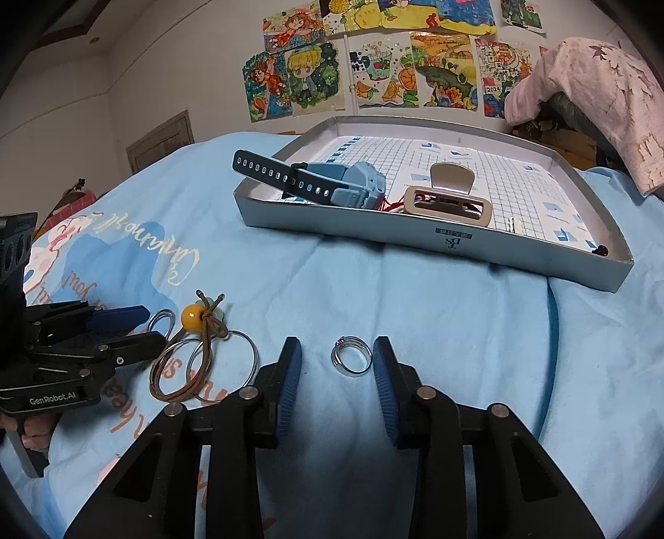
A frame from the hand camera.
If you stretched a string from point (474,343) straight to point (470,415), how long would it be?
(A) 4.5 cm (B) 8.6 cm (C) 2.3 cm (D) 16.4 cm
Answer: (A) 4.5 cm
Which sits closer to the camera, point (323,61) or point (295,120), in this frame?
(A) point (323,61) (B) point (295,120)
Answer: (A) point (323,61)
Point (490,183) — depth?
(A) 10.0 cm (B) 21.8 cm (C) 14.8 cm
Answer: (B) 21.8 cm
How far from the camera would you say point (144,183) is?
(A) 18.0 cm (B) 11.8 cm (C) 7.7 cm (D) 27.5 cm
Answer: (D) 27.5 cm
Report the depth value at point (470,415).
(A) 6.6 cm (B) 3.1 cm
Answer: (A) 6.6 cm
